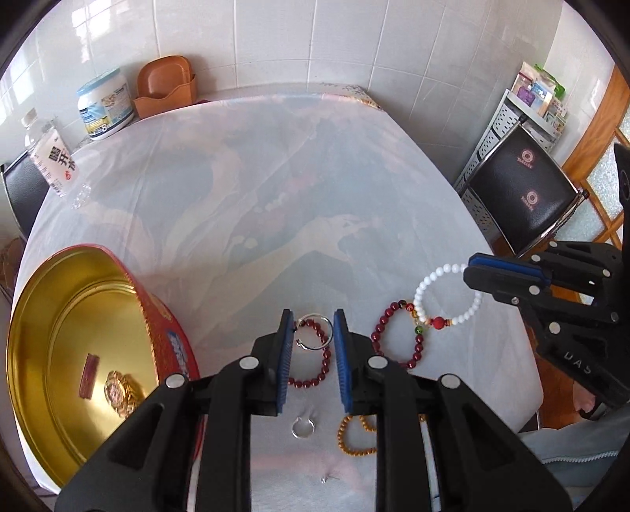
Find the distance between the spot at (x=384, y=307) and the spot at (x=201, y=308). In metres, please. Around 0.194 metres.
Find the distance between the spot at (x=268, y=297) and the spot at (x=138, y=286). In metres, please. Around 0.130 metres.
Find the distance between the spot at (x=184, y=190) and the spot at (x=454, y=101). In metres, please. Around 0.971 metres.
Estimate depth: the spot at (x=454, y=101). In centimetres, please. Around 67.4 centimetres.
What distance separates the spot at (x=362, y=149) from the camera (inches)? Around 15.3 inches.
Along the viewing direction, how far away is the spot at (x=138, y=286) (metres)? Around 0.157 metres.
